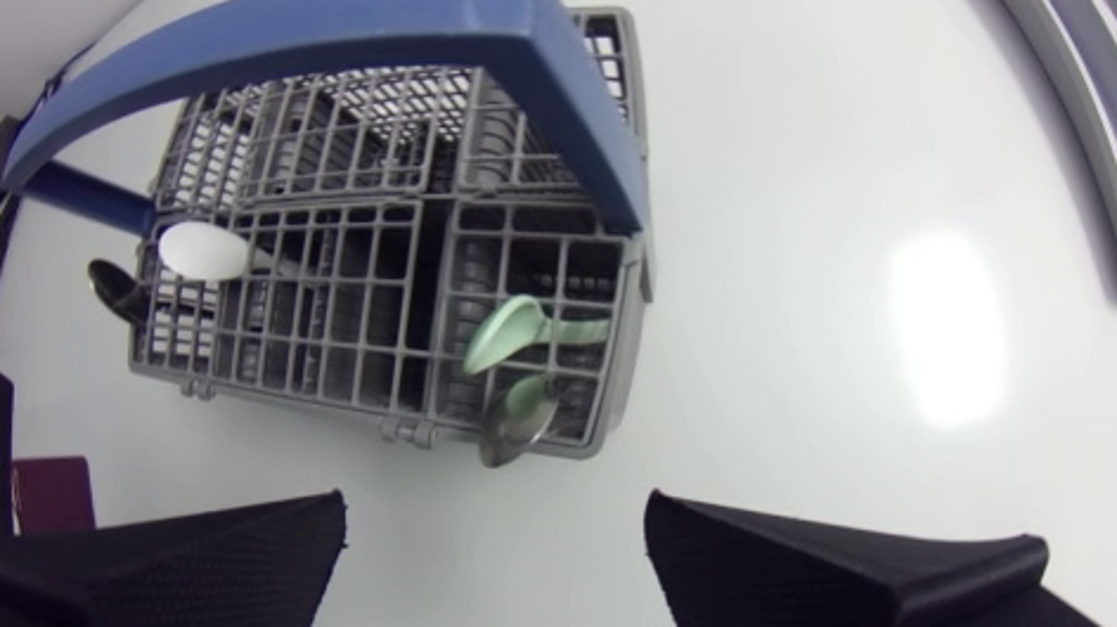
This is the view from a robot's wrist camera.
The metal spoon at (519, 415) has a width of 1.6 cm.
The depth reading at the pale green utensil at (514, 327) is 14.1 cm.
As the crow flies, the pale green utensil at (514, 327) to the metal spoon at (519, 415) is 2.3 cm.
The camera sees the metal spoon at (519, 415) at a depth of 14.2 cm.
